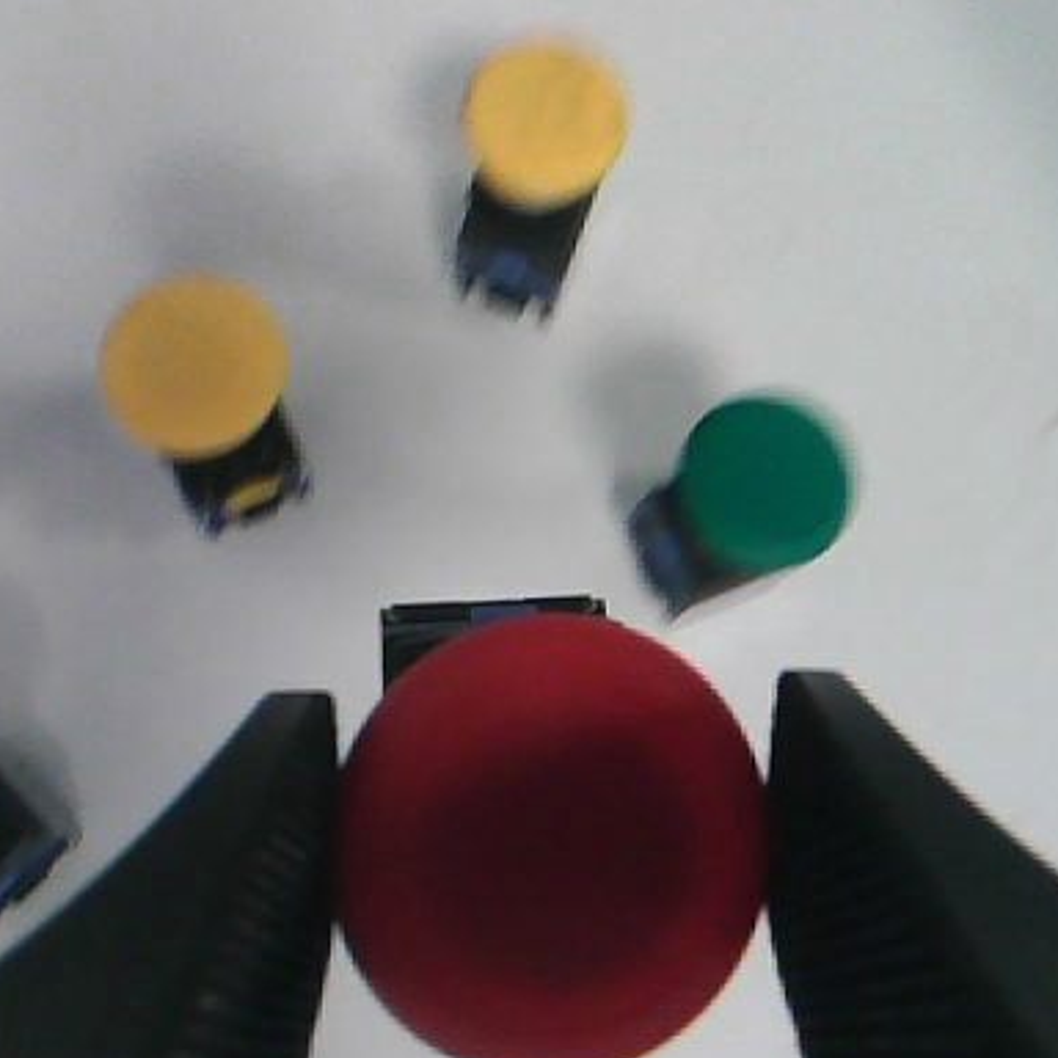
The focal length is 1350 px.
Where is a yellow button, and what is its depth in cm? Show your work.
Position in the image: (196, 345)
Edge pixels: (128, 431), (260, 298)
Span in the image = √((260 − 128)² + (431 − 298)²) = 187 px
Real span ≈ 3.9 cm
Depth = focal length × real span / span in the image = 1350 × 3.9 / 187 = 28.2 cm
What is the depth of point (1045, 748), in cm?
35.5
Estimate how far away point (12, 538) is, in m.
0.348
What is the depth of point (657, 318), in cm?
38.3
